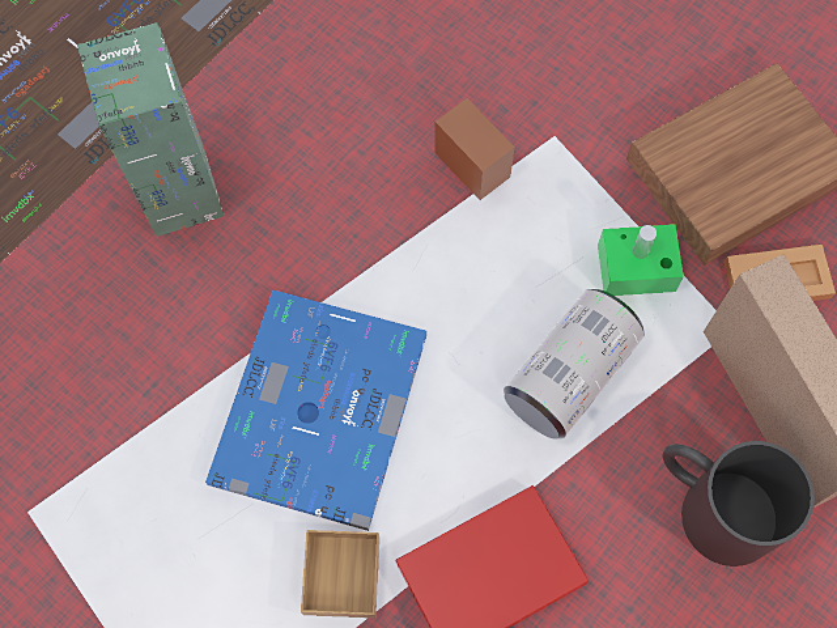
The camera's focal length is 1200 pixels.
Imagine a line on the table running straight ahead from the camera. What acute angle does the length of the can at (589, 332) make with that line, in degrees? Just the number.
41

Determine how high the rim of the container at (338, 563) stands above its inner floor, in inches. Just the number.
0.9

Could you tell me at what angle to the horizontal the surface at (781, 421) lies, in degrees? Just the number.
90

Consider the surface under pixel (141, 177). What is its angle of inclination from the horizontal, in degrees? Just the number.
90

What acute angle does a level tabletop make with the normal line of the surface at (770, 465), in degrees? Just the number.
0

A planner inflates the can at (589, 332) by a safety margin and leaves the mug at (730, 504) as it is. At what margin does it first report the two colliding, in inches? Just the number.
2.9

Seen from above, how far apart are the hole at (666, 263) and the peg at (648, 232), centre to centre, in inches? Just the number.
1.0

